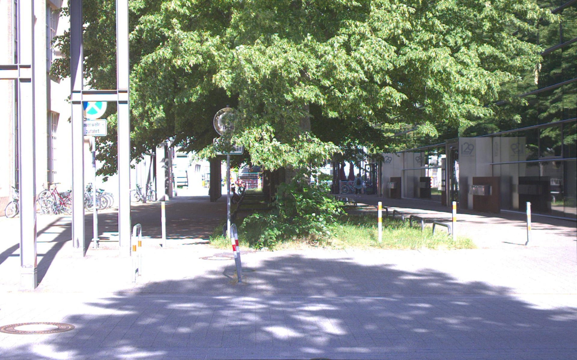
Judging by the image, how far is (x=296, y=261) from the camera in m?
18.4

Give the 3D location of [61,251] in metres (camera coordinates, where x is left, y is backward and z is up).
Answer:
(4.39, -20.04, -1.45)

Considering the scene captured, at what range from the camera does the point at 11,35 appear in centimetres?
3956

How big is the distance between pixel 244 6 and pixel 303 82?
7.41 ft

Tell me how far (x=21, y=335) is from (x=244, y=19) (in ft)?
33.1

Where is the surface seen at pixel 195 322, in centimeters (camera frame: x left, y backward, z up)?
(98, -1109, -157)

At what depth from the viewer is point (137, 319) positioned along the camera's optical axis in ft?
37.0

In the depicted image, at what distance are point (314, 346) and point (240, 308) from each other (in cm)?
289

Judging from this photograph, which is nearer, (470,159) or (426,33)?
(426,33)

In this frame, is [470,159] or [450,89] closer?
[450,89]

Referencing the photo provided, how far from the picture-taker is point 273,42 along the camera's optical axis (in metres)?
17.8

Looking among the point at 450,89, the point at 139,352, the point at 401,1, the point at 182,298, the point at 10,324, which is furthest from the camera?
the point at 450,89

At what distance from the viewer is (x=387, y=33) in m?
19.8

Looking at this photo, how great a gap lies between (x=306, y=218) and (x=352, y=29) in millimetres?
4353

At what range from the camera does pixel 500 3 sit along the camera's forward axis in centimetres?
2337

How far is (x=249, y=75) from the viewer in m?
17.9

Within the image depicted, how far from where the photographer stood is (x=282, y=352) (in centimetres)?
945

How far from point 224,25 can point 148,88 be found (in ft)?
10.6

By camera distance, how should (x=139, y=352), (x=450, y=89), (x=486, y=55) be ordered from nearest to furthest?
1. (x=139, y=352)
2. (x=486, y=55)
3. (x=450, y=89)

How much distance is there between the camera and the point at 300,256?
19.3m

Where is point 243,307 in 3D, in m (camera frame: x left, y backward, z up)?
(0.53, -12.69, -1.61)

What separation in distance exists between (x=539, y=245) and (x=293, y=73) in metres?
6.99

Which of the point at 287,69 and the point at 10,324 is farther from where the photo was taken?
the point at 287,69
